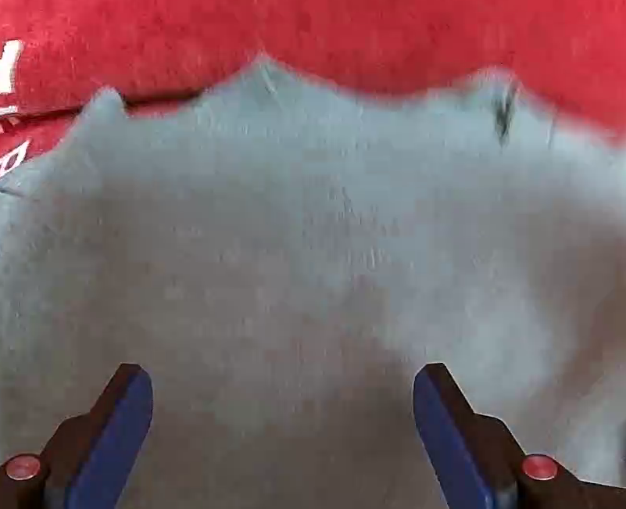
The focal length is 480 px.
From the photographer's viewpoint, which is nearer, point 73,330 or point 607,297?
point 73,330

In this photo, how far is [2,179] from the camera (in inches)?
5.98

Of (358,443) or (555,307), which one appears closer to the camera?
(358,443)

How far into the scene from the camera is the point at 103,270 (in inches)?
5.61

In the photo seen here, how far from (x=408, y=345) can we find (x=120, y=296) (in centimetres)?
9.2

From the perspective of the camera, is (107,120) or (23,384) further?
(107,120)

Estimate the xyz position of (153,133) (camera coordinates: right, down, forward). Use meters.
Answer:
(-0.063, -0.048, 0.178)

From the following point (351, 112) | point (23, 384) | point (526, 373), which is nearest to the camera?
point (23, 384)

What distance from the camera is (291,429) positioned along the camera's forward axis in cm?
13.3

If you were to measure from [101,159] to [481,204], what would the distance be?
0.151 meters

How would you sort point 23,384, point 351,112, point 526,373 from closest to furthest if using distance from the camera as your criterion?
point 23,384, point 526,373, point 351,112

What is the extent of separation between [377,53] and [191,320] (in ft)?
0.417

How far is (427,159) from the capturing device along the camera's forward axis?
0.646 feet

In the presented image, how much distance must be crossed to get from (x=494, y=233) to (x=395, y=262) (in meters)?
0.047

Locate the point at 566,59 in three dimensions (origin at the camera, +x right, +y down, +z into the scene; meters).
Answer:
(0.122, -0.091, 0.193)

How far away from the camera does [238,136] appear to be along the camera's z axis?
18.1cm

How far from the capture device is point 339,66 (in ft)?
0.611

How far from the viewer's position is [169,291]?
0.145 metres

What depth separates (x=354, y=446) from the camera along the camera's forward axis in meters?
0.133

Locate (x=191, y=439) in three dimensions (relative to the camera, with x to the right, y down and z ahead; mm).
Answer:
(-34, 53, 126)

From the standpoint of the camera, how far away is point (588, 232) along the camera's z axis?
0.617ft

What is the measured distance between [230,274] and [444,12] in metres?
0.135

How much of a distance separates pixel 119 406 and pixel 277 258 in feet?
0.251
